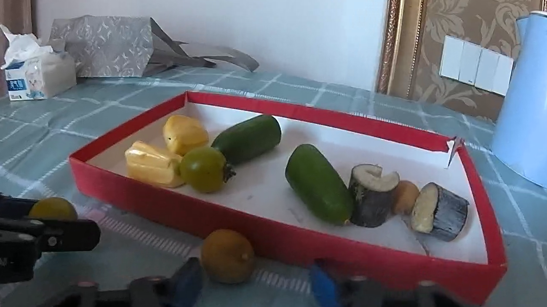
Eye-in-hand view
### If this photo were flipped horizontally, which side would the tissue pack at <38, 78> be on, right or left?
Right.

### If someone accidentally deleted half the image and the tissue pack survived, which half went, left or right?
Right.

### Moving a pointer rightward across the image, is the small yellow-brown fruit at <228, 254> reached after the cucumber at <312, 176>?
No.

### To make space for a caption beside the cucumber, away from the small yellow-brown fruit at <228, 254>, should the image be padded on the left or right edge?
Right.

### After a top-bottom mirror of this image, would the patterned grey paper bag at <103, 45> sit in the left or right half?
Left.

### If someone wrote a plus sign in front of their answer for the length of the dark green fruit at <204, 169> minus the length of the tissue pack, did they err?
Yes.

